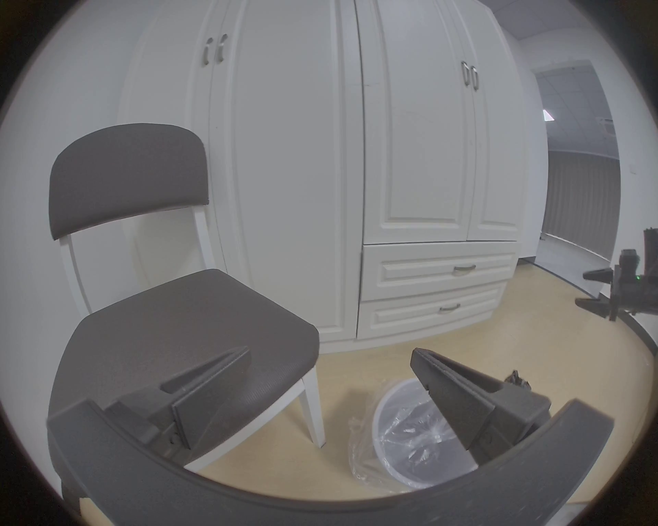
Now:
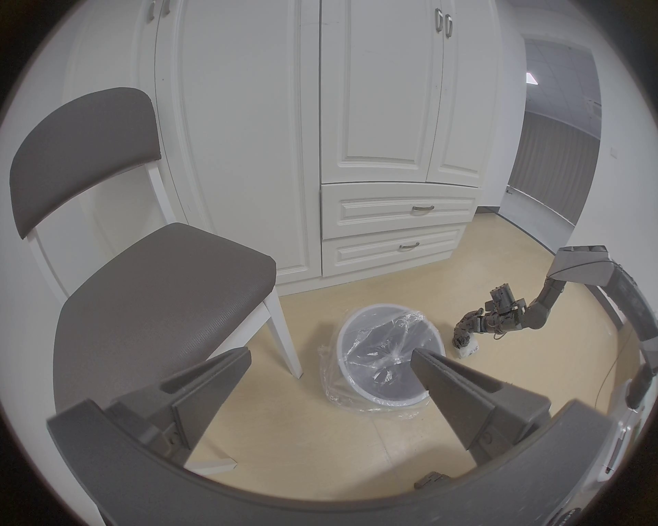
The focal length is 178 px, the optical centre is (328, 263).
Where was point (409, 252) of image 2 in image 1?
[449, 314]
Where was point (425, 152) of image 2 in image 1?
[464, 210]
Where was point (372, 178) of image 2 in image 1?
[413, 239]
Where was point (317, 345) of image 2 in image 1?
[345, 413]
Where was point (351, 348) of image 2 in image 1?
[389, 428]
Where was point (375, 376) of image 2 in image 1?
[410, 455]
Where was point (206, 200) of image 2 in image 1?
[248, 251]
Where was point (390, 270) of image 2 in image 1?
[428, 333]
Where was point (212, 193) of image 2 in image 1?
[255, 246]
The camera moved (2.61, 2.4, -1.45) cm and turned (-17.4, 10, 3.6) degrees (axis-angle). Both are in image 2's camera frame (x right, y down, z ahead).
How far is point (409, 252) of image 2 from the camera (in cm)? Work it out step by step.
Same point in image 1: (449, 314)
Lens distortion: too large to triangulate
Depth ≈ 78.3 cm
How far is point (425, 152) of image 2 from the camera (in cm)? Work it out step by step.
Same point in image 1: (464, 210)
Lens distortion: too large to triangulate
Depth ≈ 49.9 cm
